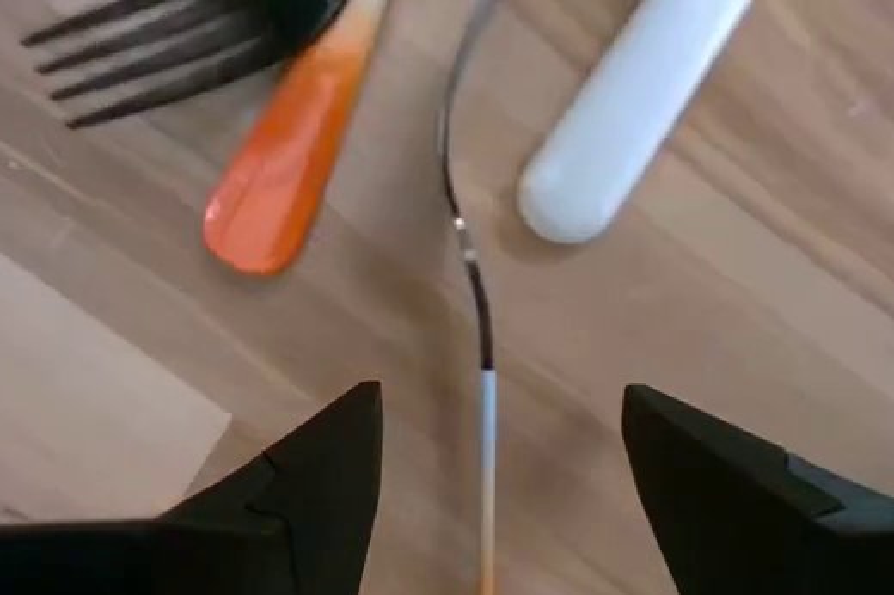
Compared with the thin shaft, the white handle located at column 626, row 119 sits to the right in the photo.
Which way the thin shaft moves to reach the orange handle located at column 286, row 164, left or right in the image: left.
Vertical direction of the white handle located at column 626, row 119 from the thin shaft in the frame: up
